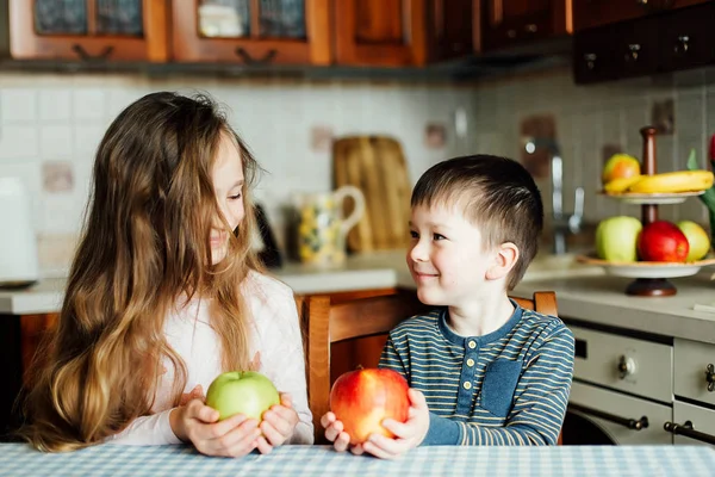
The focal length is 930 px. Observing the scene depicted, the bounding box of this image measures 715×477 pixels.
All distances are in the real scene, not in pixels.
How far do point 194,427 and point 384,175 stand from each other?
7.04 feet

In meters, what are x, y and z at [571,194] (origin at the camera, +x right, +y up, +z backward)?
(0.66, 0.14, -2.90)

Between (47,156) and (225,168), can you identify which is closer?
(225,168)

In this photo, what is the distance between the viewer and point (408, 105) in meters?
3.28

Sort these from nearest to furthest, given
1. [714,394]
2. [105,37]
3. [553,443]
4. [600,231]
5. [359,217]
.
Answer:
[553,443]
[714,394]
[600,231]
[105,37]
[359,217]

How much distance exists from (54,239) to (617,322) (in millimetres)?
1737

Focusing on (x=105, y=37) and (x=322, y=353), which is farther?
(x=105, y=37)

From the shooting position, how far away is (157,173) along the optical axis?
4.33 feet

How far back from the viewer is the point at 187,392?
1.37 metres

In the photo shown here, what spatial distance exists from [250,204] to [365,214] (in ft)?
5.18

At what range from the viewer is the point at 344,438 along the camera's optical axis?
1.02m

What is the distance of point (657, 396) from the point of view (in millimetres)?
1792

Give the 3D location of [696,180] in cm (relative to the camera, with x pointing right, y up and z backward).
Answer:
(68, 12, -187)

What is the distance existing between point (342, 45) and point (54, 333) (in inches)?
64.1

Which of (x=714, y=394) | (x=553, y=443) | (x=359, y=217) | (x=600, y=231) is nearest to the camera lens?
(x=553, y=443)

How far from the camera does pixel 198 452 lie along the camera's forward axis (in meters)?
1.06

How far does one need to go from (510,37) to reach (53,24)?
4.07 ft

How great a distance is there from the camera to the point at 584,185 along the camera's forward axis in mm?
2850

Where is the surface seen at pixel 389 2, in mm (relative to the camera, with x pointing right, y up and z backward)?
(98, 732, -2902)

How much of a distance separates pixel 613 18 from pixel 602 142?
674 mm

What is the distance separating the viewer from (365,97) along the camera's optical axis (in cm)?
321

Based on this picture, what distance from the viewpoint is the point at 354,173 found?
3.12m

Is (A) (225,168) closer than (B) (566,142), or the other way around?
(A) (225,168)
